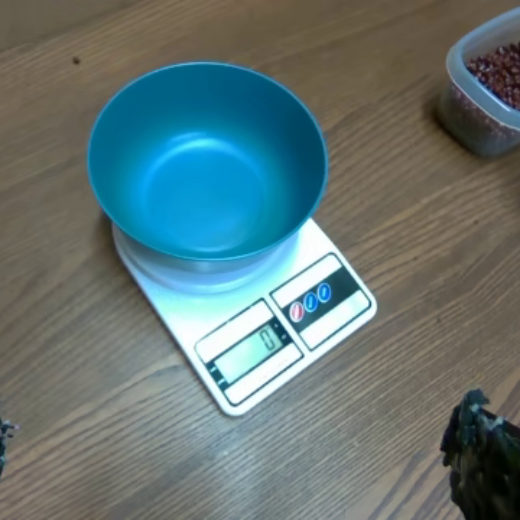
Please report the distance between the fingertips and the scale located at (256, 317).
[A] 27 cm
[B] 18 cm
[A]
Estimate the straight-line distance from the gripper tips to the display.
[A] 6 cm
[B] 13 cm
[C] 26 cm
[C]
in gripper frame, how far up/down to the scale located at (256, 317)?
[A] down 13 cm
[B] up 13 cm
[A]
